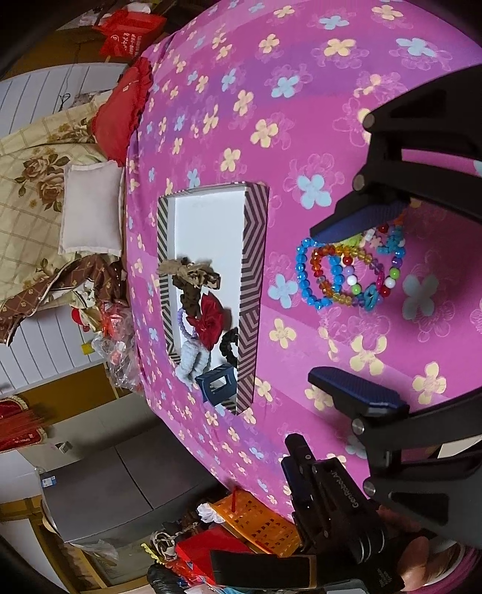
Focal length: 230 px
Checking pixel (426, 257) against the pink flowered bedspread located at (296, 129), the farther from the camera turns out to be the pink flowered bedspread located at (296, 129).
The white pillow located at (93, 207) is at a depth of 67.9 cm.
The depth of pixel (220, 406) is 44.1 cm.
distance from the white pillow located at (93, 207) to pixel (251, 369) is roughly 88.6 cm
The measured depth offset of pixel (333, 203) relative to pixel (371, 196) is 11.8 cm.
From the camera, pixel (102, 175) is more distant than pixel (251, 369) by 31.9 cm.
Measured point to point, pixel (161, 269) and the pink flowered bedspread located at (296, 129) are 30.5 cm apart.
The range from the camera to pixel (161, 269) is 37.0 cm.
